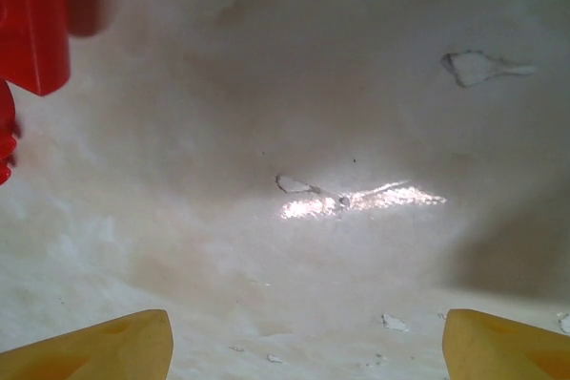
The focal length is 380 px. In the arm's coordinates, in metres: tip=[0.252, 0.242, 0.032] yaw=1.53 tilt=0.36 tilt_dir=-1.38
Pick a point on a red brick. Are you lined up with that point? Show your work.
Red brick: at (33, 20)
Going straight down, the gripper lands at: (333, 267)
Error right in the picture ≈ -0.059 m
Error up in the picture ≈ 0.068 m
Picture right, in the arm's axes = (cos(yaw), sin(yaw)) = (cos(1.53), sin(1.53)) = (0.041, 0.999)
Picture up, in the arm's axes = (-sin(yaw), cos(yaw)) = (-0.999, 0.041)
Move = error right × picture right + error up × picture up = -0.059 × (0.041, 0.999) + 0.068 × (-0.999, 0.041) = (-0.070, -0.056) m
Goal = tip + move = (0.252, 0.242) + (-0.070, -0.056) = (0.182, 0.186) m
Distance to move = √((-0.070)² + (-0.056)²) = 0.090 m
Lined up (within 0.02 m)? 0.090 ≥ 0.02, so no
